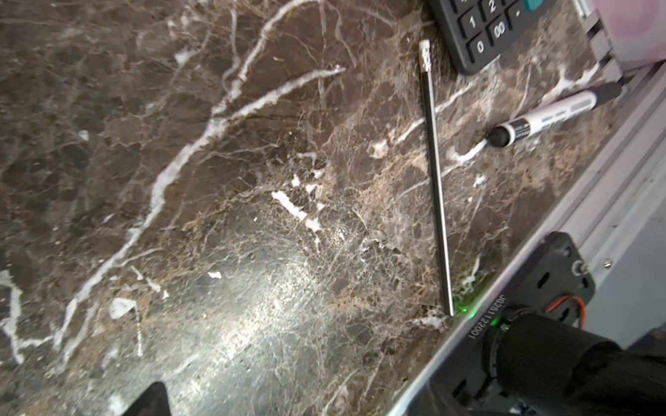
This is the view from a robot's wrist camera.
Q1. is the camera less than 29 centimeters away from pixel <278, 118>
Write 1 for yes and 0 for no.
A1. 1

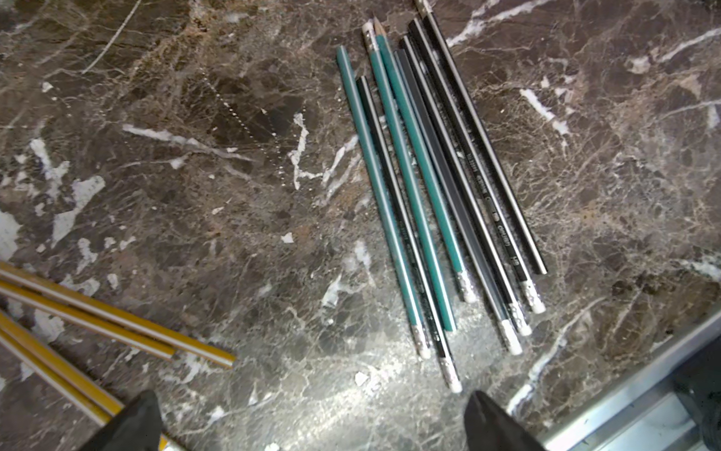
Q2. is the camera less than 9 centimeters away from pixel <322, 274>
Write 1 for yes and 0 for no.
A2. 0

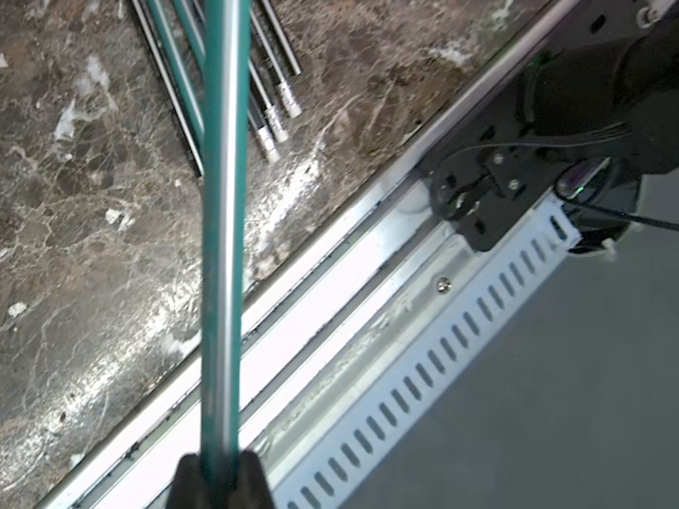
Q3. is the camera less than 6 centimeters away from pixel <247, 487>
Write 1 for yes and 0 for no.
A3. 0

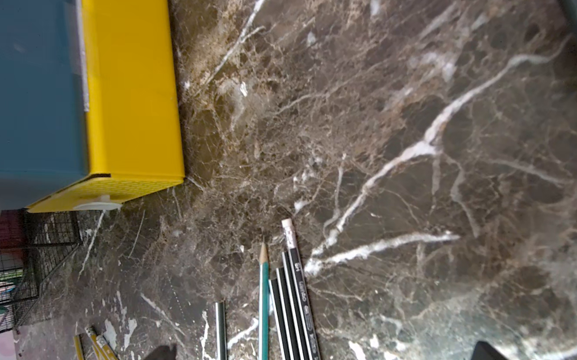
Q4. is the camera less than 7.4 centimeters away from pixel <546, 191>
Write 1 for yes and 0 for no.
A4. 0

